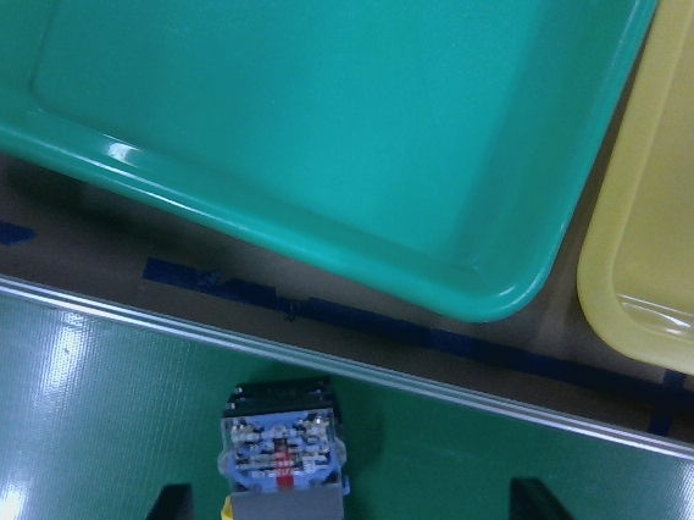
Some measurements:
Measured from the fingertips in the gripper frame, the green tray at (405, 147) lies 0.031 metres to the right, 0.110 metres up and 0.097 metres forward.
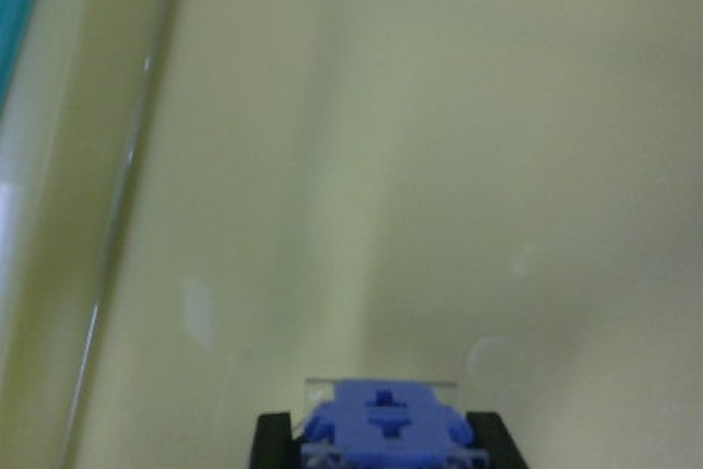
Measured from the fingertips in the gripper frame, the shallow yellow plastic tray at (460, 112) lies 0.024 metres to the right, 0.077 metres up and 0.037 metres forward.
